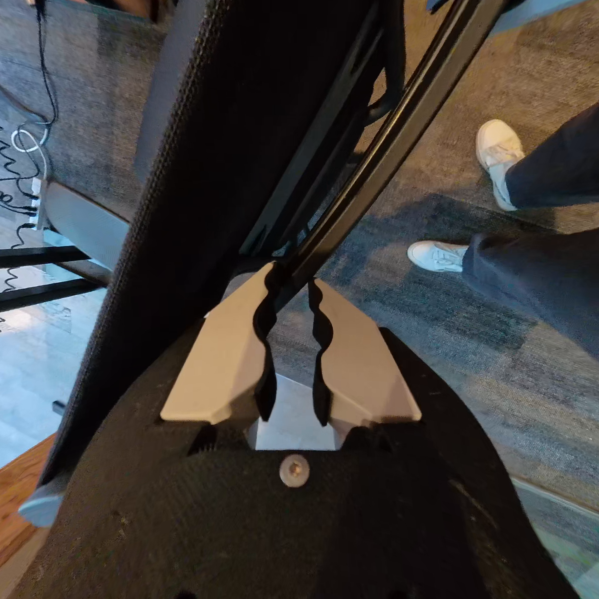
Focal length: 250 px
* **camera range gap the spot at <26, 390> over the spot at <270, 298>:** 1708 mm
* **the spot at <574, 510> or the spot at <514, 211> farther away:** The spot at <574, 510>
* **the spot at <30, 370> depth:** 1742 mm
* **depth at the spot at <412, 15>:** 783 mm
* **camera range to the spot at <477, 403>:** 1067 mm
